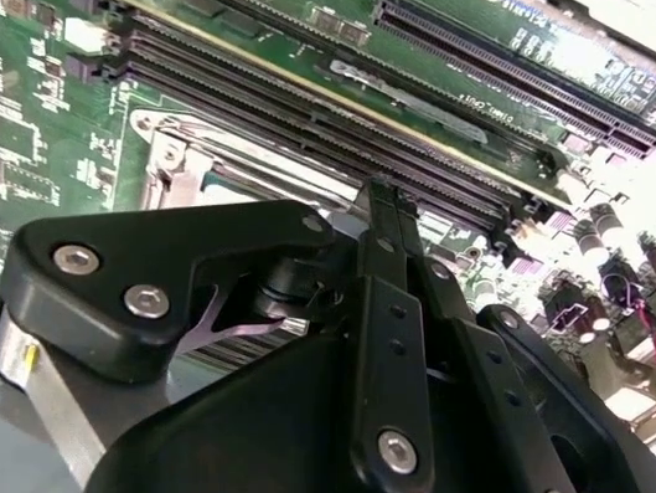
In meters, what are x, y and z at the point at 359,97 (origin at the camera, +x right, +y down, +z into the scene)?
(0.008, -0.038, 0.124)

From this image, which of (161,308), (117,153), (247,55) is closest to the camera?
(161,308)

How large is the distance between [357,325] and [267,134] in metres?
0.096

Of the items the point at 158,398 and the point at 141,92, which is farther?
the point at 141,92

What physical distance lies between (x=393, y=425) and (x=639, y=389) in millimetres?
150

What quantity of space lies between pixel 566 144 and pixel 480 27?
1.80 inches

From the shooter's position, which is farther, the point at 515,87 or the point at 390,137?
the point at 390,137

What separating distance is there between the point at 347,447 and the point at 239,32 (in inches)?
4.09

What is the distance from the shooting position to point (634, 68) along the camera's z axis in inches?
5.30

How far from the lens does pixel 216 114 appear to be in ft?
0.531

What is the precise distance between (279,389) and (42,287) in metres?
0.035

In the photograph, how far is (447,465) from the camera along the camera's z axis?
0.238 ft

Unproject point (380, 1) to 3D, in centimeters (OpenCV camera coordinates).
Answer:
(1.4, -6.3, 12.6)

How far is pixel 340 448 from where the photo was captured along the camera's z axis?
0.064m

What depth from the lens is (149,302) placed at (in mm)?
72

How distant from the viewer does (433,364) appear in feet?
0.326

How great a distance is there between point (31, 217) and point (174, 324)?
170 millimetres

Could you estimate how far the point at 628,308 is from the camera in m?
0.162

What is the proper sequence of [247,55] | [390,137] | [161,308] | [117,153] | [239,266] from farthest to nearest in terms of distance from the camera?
[117,153], [390,137], [247,55], [239,266], [161,308]

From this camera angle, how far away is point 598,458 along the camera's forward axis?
0.089 m

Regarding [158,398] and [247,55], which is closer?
[158,398]

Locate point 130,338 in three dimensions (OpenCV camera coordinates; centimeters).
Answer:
(-2.7, 1.2, 6.7)

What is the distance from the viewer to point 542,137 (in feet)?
0.493
